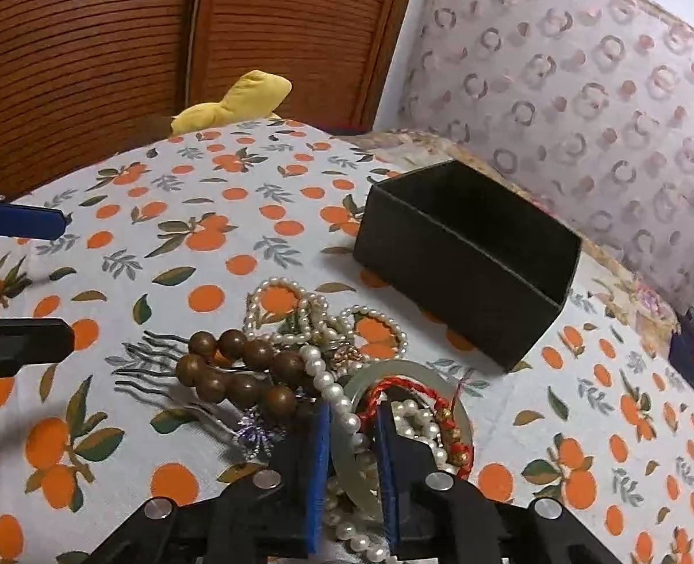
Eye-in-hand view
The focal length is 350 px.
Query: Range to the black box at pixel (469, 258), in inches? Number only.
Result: 7.1
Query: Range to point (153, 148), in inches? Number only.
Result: 12.8
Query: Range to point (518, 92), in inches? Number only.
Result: 63.9
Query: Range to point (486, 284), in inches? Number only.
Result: 7.1
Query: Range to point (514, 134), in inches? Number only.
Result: 69.0
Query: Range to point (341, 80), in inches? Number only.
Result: 43.5
